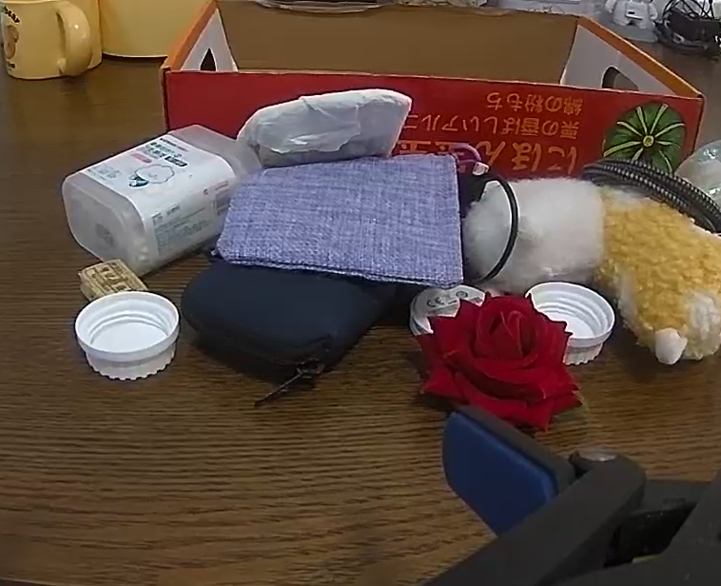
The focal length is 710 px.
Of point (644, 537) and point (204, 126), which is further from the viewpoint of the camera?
point (204, 126)

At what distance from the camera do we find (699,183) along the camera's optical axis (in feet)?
1.176

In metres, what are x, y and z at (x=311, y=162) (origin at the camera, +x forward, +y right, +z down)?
(0.346, -0.024, -0.064)

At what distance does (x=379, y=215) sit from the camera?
303 mm

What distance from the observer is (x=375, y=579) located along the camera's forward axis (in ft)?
0.675

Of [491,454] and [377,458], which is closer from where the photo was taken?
[491,454]

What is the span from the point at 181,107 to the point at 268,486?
236 mm

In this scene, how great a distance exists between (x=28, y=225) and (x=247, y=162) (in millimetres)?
134

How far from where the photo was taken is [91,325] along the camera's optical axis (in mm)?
269

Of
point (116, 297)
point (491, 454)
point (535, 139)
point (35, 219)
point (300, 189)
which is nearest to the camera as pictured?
point (491, 454)

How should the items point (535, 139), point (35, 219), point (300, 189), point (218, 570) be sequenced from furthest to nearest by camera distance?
point (535, 139), point (35, 219), point (300, 189), point (218, 570)

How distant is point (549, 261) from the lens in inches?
12.34

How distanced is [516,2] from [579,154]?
0.445m

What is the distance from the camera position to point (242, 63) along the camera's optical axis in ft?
1.954

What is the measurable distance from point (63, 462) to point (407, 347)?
147mm

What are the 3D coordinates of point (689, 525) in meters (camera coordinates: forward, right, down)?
(0.083, 0.044, 0.030)

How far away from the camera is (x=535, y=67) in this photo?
61.0cm

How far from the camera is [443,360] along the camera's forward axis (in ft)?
0.870

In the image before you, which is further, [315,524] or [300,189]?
[300,189]

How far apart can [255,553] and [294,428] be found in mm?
57

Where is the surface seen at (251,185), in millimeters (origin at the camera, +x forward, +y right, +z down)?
(313, -48, -48)

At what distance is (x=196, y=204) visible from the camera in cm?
32.7

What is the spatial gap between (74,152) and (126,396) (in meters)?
0.255
